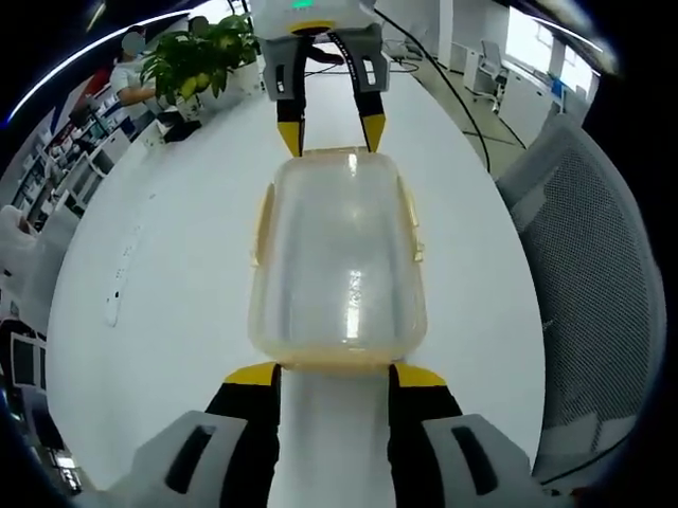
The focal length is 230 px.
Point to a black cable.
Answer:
(456,93)

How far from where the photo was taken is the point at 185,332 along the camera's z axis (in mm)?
197

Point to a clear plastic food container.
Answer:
(339,265)

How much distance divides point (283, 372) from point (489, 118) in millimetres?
3272

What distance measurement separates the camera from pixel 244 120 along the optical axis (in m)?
0.407

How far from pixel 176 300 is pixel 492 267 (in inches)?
14.21

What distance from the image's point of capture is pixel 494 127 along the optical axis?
1.787 m

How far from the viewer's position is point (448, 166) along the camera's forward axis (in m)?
0.273

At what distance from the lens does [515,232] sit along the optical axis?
216 mm

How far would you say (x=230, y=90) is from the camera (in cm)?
43.1

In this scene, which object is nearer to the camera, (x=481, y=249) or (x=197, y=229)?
(x=481, y=249)

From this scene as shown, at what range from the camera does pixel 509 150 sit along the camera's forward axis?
1.596m

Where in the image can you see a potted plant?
(201, 58)

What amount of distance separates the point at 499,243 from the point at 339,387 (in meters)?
0.232

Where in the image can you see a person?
(132,75)

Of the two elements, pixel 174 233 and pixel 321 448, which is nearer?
pixel 321 448

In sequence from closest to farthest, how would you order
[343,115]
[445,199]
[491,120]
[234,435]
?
[234,435]
[445,199]
[343,115]
[491,120]

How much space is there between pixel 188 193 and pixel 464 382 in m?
0.449

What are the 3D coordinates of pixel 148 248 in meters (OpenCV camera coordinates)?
(-0.291, -0.021, 0.260)

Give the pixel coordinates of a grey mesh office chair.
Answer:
[593, 265]

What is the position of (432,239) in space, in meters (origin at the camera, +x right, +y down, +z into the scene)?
(0.103, -0.023, 0.221)

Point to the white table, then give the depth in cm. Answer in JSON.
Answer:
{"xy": [159, 307], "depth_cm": 21.3}

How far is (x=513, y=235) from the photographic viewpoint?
0.703 feet
